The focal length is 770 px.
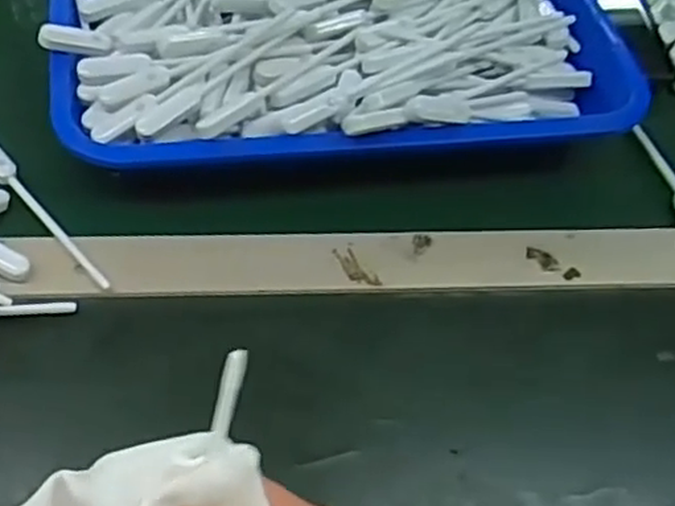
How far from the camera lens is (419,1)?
0.541 metres

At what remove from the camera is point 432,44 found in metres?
0.509

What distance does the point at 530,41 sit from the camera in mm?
556

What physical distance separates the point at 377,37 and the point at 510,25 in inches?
3.98

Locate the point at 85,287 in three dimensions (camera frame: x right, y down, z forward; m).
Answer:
(-0.142, 0.019, 0.410)

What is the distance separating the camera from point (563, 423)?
16.70 inches

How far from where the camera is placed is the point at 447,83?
520 millimetres

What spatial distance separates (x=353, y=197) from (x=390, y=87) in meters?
0.114

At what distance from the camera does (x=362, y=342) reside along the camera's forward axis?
434 mm

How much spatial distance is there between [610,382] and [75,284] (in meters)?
0.292

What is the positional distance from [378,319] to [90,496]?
197 mm

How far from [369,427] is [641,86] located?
278mm

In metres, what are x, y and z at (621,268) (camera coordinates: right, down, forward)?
(0.158, 0.010, 0.490)

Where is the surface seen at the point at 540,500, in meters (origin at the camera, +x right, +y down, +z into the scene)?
(0.094, 0.121, 0.403)

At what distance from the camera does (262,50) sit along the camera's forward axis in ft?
1.560

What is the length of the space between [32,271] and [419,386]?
220mm

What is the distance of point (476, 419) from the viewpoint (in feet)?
1.361

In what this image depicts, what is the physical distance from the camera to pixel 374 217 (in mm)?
581
